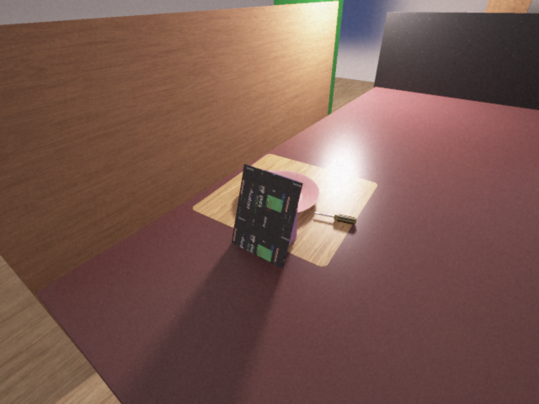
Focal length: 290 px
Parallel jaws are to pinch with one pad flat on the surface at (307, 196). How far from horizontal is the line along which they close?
68°
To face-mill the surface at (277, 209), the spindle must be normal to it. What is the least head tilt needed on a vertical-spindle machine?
69°
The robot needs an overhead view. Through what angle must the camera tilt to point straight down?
54°
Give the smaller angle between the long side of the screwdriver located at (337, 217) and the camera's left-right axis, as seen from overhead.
21°
